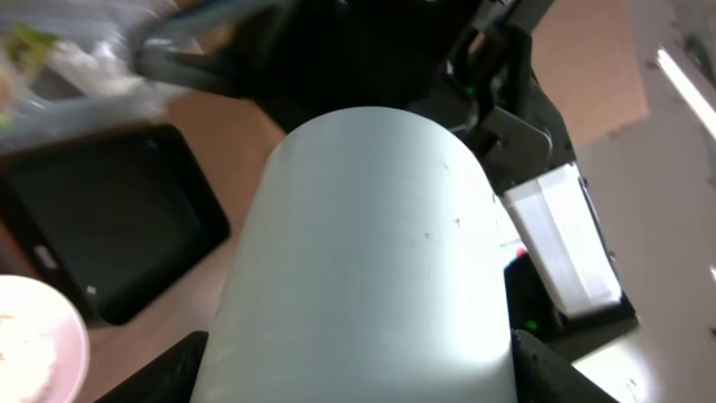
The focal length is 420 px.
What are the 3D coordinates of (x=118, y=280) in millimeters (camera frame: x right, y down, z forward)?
(-276, 91, 475)

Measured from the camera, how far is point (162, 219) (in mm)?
579

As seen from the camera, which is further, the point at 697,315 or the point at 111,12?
the point at 697,315

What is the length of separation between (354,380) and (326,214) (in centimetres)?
3.2

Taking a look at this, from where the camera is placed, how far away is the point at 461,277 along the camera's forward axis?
3.13 inches

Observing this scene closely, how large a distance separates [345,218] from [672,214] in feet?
10.241

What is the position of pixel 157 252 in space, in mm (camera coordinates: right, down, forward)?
(-265, 67, 547)

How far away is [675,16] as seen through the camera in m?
2.331

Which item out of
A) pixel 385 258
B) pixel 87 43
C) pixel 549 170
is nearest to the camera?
pixel 385 258

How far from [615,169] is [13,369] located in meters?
2.893

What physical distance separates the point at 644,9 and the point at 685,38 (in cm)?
27.2

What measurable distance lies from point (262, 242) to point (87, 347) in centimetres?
42.6

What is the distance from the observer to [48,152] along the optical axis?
438 millimetres

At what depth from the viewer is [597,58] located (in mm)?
916

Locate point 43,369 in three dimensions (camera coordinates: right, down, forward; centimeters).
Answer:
(-26.9, 14.4, 34.7)

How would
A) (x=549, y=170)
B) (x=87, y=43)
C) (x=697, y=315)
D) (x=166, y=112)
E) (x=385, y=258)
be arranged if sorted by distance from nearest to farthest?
(x=385, y=258)
(x=549, y=170)
(x=87, y=43)
(x=166, y=112)
(x=697, y=315)

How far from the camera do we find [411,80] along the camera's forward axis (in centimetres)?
17.1

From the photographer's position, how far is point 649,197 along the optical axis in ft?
8.364

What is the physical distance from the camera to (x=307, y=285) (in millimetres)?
72

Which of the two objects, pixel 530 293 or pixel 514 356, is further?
pixel 530 293

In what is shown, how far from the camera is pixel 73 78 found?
48.7 centimetres

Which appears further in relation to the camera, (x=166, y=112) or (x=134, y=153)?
(x=166, y=112)

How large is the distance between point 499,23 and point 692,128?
283.0 cm
